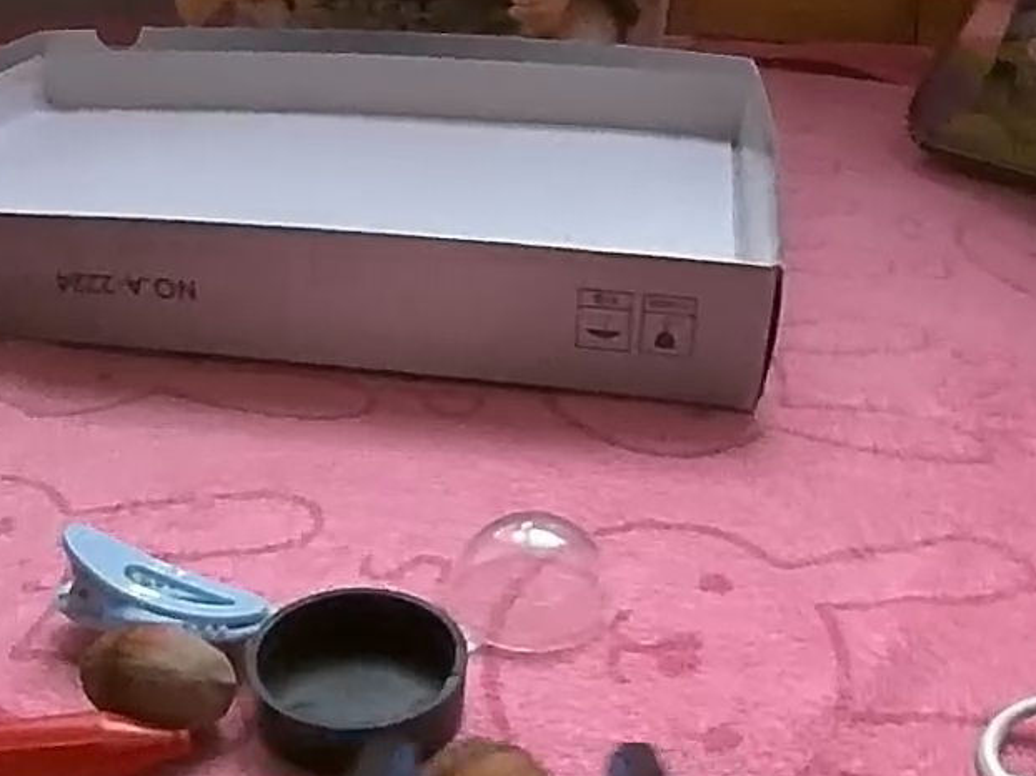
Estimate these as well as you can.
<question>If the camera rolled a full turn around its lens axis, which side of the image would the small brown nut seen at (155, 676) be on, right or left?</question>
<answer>left</answer>
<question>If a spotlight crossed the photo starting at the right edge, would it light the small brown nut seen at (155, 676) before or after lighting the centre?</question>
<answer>after</answer>
